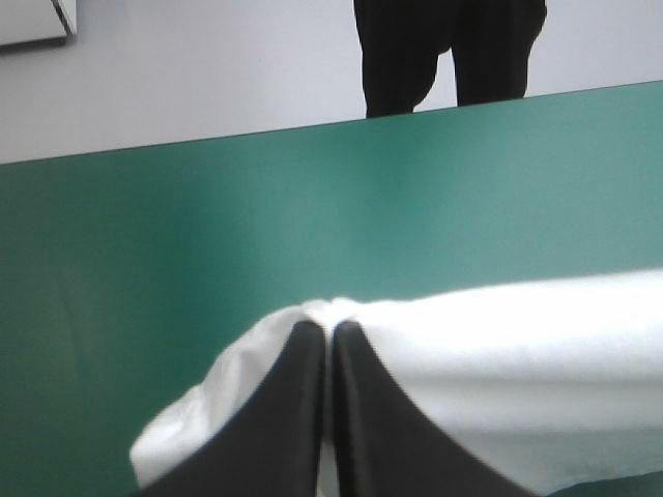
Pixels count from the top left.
Pixel (226, 61) appears at a camera distance of 2.07m.
A string stretched from pixel (297, 220) to pixel (75, 412) would measure 0.28m.
The range from the camera to pixel (75, 412) is 0.46m.
Of the two, pixel (297, 220) and pixel (173, 35), the farther is pixel (173, 35).
Measured from the camera, pixel (343, 296) is 0.52m away.
The camera's distance to pixel (177, 70) comes out to 2.04m.
